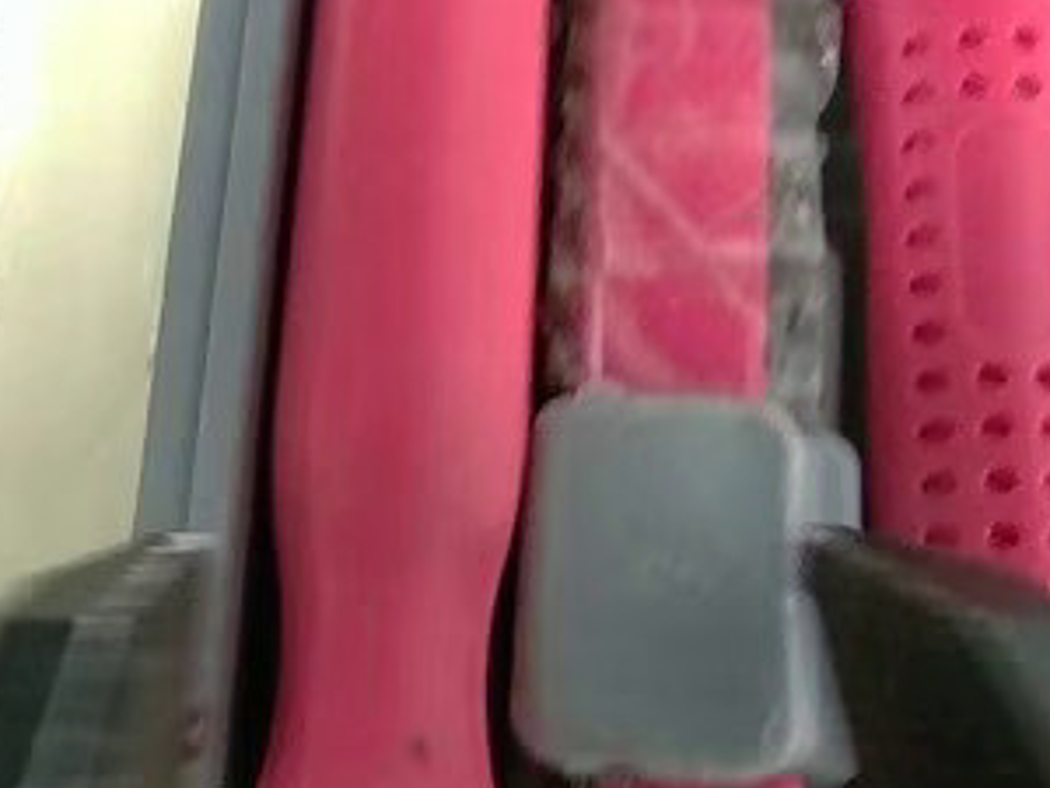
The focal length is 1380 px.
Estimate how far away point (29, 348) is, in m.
0.138
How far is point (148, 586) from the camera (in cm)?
10.2
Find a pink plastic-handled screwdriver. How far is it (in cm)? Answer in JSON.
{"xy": [404, 369], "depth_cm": 11.7}
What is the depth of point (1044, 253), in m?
0.118
